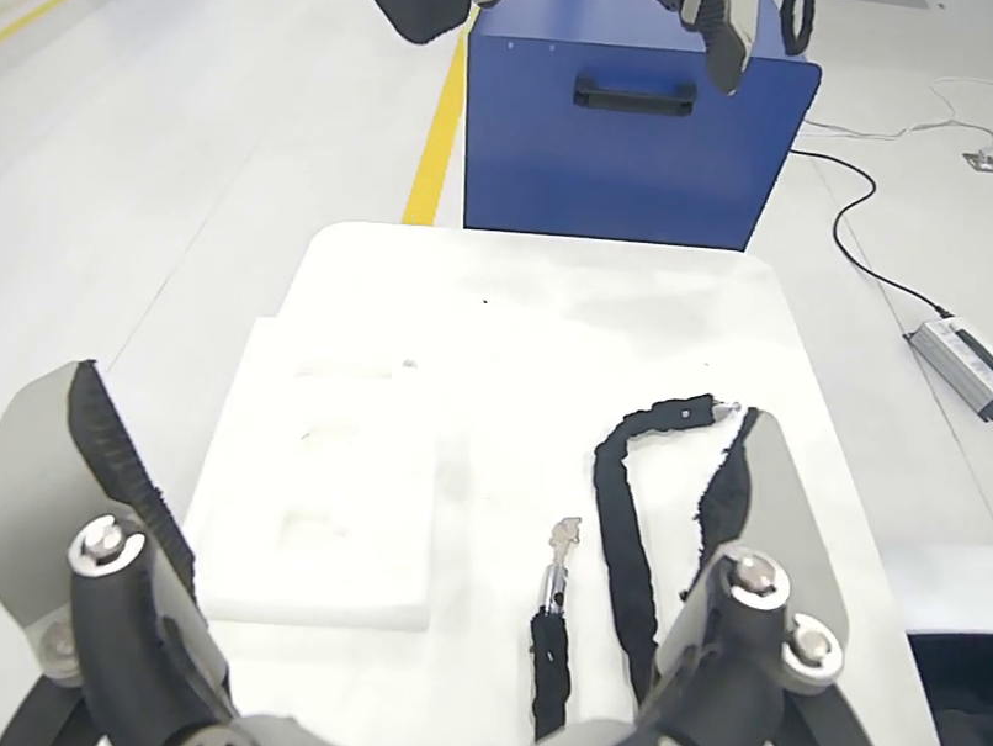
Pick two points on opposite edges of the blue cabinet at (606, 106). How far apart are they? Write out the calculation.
Real size ≈ 40.3 cm
Edges: (468, 95), (802, 123)
Apparent size = √((802 − 468)² + (123 − 95)²) = 335 px
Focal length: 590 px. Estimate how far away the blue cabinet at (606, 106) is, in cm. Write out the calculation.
Depth = focal length × real size / apparent size = 590 × 40.3 / 335 = 71.0 cm
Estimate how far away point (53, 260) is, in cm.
172.8
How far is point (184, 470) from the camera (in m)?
1.245
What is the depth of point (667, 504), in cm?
52.2
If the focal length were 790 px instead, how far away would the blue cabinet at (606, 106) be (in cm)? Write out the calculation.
Depth = focal length × real size / apparent size = 790 × 40.3 / 335 = 95.0 cm
